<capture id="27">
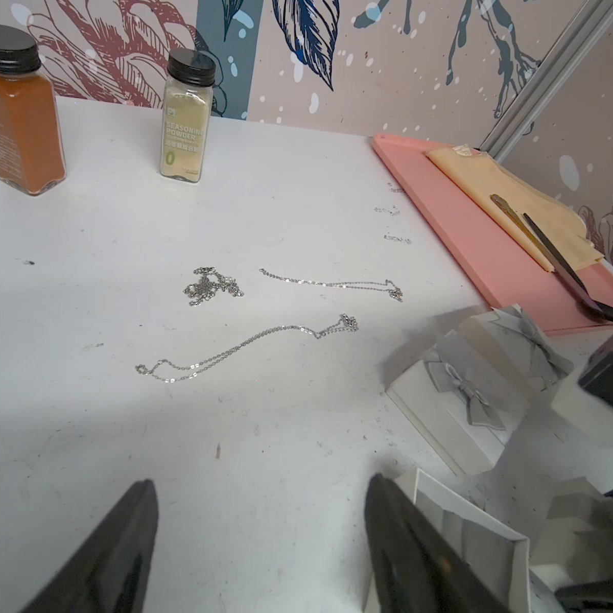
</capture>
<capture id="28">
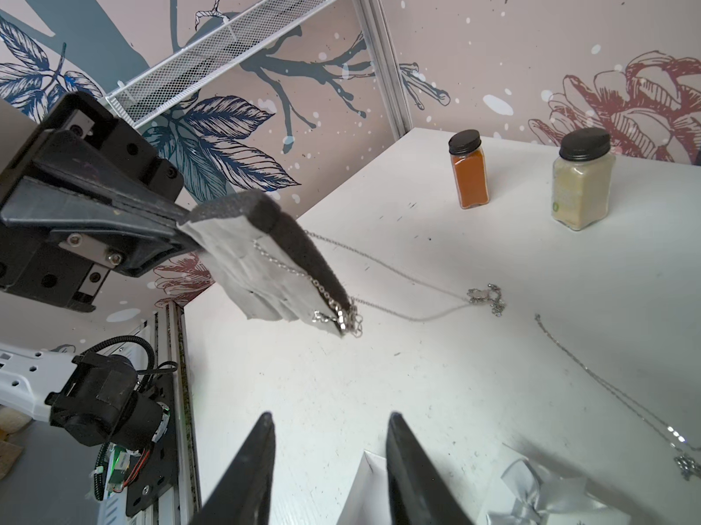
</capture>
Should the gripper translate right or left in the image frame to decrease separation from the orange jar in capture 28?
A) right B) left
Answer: A) right
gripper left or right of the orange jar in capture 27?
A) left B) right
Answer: B) right
